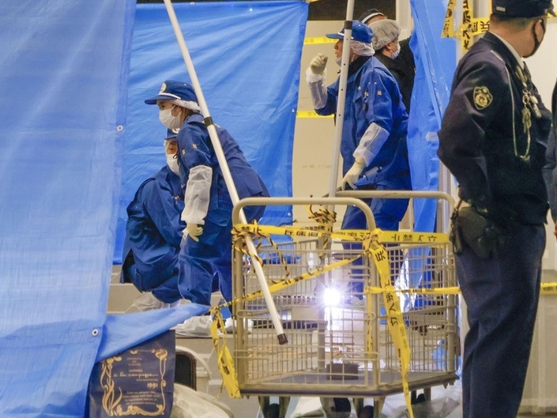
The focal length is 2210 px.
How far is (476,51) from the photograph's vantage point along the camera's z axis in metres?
8.08

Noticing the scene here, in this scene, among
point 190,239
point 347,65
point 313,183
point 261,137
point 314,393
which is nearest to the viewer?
point 314,393

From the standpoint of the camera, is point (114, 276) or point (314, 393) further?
point (114, 276)

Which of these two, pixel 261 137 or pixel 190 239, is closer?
pixel 190 239

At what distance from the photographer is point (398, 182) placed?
48.9ft

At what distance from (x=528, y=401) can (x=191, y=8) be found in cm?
953

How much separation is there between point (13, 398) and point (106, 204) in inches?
43.7

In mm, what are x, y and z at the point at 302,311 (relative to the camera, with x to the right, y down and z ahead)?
(109, 458, 9888)

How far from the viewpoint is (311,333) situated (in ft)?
32.6

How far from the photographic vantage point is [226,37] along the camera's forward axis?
61.3ft

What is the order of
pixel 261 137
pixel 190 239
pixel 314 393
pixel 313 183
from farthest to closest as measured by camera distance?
1. pixel 313 183
2. pixel 261 137
3. pixel 190 239
4. pixel 314 393

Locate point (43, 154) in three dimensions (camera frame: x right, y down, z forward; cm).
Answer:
(-114, -26, 1075)

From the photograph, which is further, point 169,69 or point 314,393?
point 169,69

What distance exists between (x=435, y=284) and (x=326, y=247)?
71 cm

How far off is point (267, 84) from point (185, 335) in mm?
3749

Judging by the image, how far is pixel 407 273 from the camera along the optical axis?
1017 centimetres

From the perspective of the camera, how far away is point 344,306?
383 inches

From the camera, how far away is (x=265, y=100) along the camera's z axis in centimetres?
1862

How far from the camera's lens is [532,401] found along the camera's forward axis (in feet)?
31.8

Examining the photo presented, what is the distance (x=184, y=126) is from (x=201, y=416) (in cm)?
410

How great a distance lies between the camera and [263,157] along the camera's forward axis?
61.0ft

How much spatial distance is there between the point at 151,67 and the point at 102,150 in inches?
347

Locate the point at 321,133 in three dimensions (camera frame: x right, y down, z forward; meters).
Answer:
(0.57, -0.99, 29.05)
